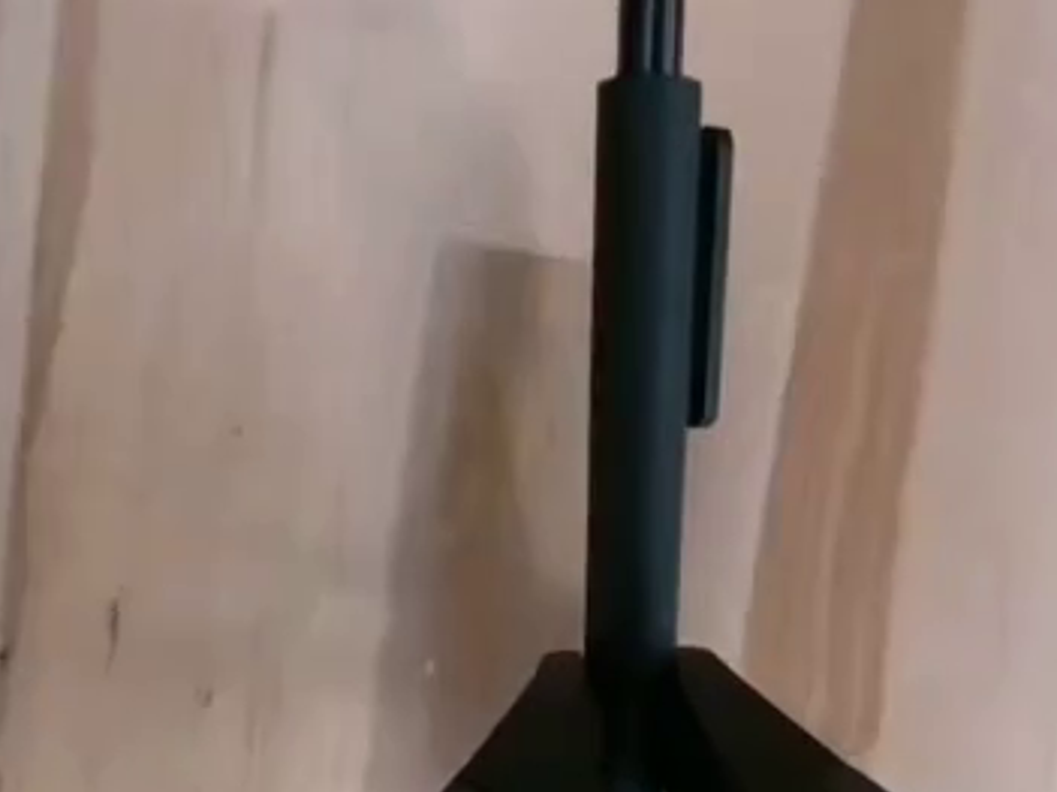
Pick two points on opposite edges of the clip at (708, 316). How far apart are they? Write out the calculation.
Physical size ~ 3.0 cm
Opposite edges: (704, 426), (717, 128)
Apparent size = sqrt((717 - 704)**2 + (426 - 128)**2) = 298 px
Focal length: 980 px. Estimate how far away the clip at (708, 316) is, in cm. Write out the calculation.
Depth = focal length * physical size / apparent size = 980 * 3.0 / 298 = 9.9 cm
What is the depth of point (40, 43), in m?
0.110
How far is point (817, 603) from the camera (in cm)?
11.8
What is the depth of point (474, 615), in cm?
11.8
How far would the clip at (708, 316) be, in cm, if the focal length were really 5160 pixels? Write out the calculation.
Depth = focal length * physical size / apparent size = 5160 * 3.0 / 298 = 51.9 cm
